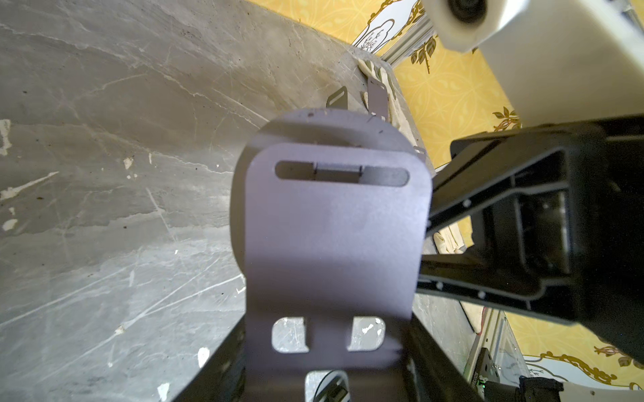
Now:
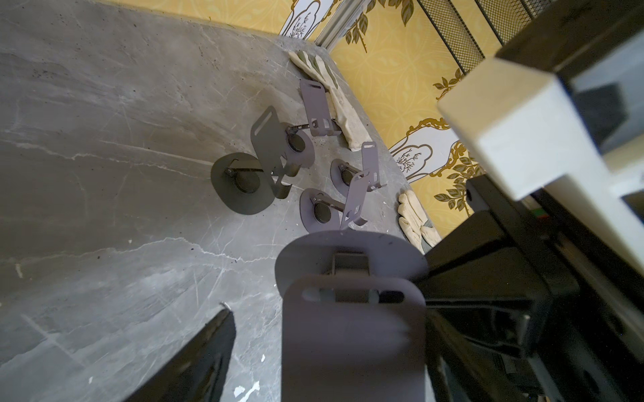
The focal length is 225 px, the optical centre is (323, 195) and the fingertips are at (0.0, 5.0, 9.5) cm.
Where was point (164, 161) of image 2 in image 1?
[250, 116]
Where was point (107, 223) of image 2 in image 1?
[205, 147]
